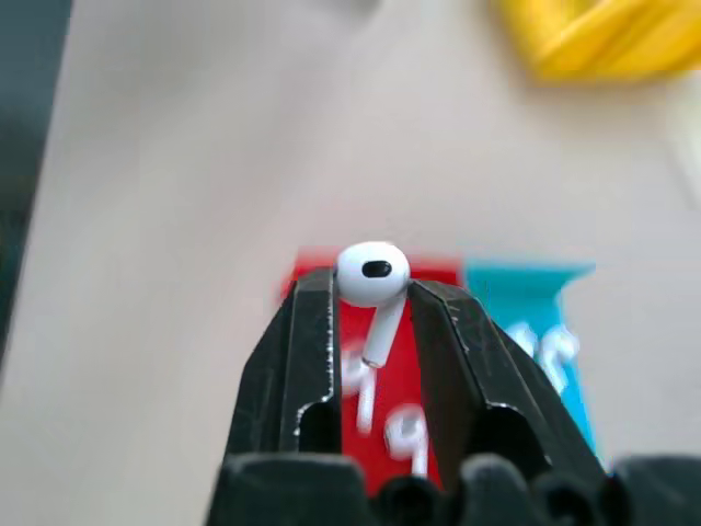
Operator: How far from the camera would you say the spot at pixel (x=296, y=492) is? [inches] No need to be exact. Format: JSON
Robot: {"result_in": 2}
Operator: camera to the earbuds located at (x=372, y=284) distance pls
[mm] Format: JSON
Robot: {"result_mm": 99}
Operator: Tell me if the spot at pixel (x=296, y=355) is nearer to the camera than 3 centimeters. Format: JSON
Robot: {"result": false}
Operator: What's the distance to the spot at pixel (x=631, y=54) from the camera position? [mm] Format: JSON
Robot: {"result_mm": 281}
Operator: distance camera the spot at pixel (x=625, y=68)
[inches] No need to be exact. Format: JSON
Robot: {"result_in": 12}
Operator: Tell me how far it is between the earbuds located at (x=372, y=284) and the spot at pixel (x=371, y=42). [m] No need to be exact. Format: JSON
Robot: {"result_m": 0.25}
